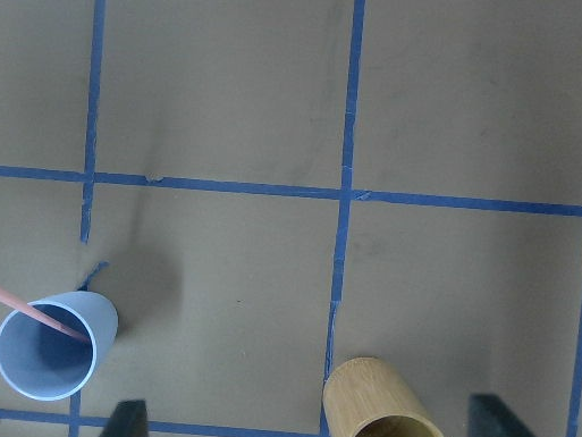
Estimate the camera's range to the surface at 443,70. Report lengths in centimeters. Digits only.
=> 49.6
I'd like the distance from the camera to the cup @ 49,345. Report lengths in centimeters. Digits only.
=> 46.5
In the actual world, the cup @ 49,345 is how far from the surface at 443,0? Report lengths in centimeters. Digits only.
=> 47.7
